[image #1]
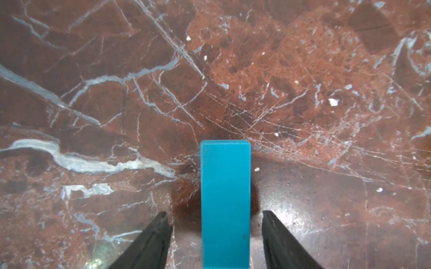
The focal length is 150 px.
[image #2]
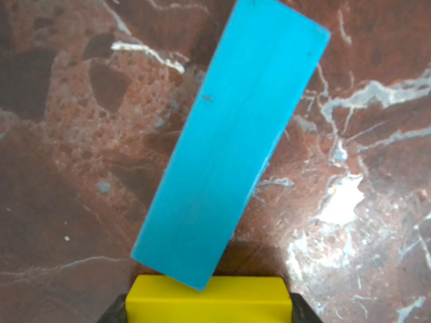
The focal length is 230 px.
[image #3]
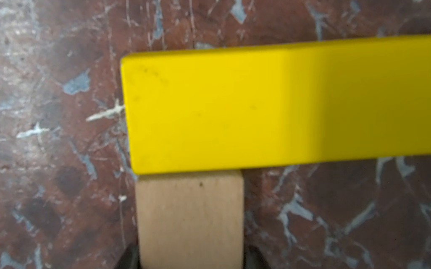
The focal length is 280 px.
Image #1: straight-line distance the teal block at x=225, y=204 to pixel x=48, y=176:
4.9 inches
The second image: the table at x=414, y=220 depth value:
3.7 inches
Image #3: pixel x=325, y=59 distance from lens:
2.9 inches
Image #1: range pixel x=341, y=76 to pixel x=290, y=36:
1.6 inches
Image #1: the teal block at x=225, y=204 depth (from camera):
3.5 inches
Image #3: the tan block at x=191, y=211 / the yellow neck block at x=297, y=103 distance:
1.6 inches
